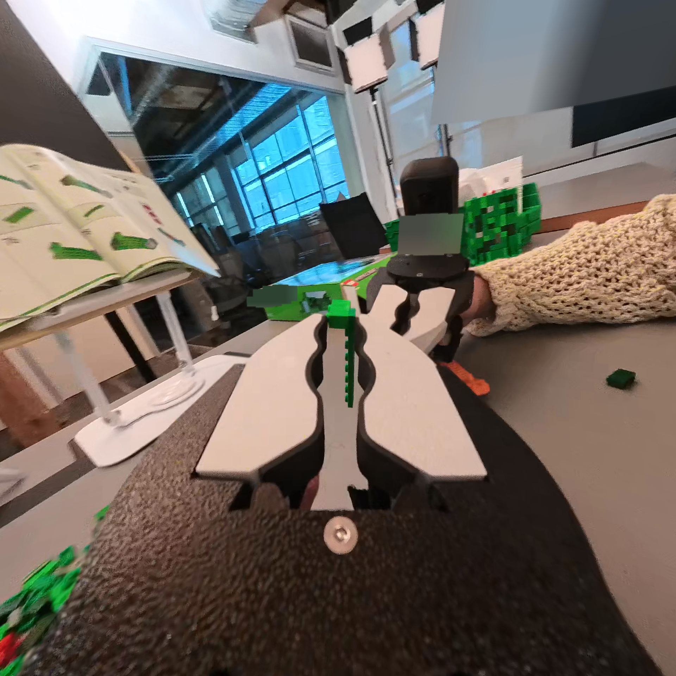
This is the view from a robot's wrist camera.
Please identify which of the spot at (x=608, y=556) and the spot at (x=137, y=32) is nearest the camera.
The spot at (x=608, y=556)
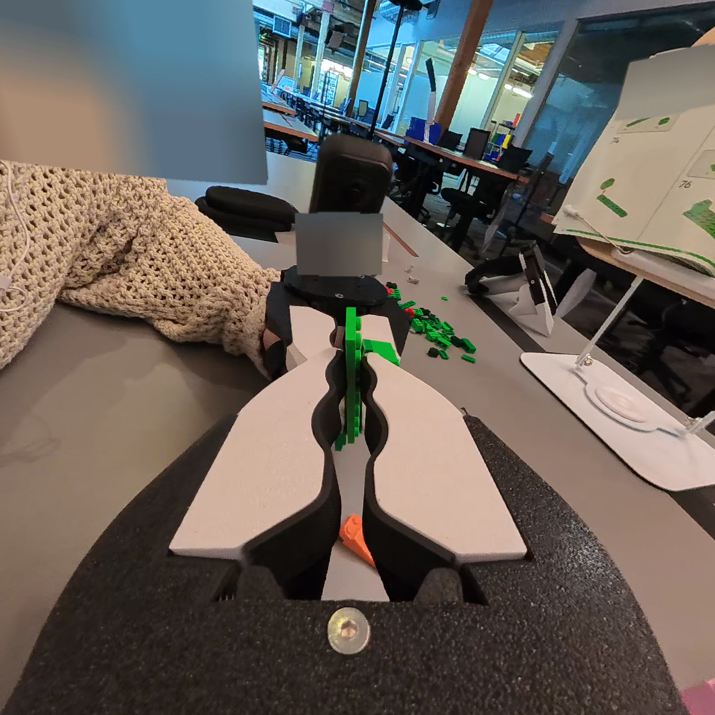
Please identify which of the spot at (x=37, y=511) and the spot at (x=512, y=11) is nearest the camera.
The spot at (x=37, y=511)
